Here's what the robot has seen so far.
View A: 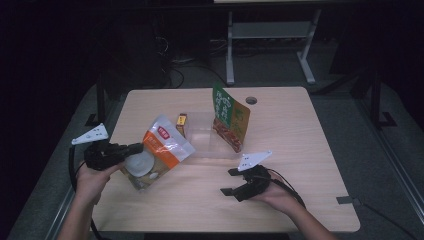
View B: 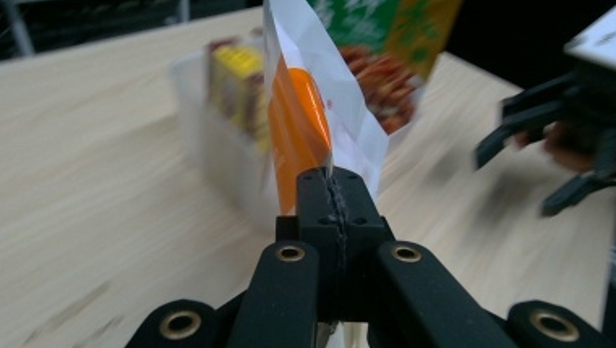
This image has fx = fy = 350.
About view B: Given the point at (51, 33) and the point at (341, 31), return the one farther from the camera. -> The point at (51, 33) sits farther back.
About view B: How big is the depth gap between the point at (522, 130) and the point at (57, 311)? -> I'd say 11.3 cm.
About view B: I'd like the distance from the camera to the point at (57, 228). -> It's 25.5 cm away.
